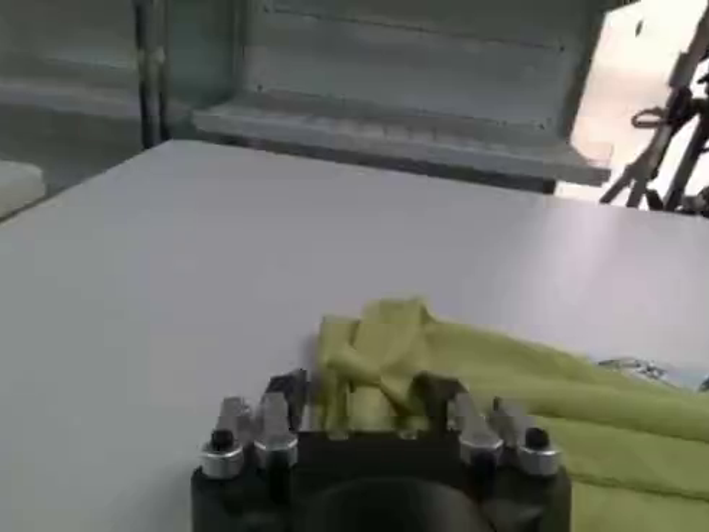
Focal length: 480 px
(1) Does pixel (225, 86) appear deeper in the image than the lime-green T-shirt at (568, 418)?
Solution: Yes.
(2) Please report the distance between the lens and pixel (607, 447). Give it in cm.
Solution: Around 20.9 cm.
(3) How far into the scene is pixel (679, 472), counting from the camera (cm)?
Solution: I'd say 20.2 cm.
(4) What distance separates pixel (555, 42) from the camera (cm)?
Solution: Around 125.8 cm.
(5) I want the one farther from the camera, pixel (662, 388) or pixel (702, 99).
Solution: That's pixel (702, 99).
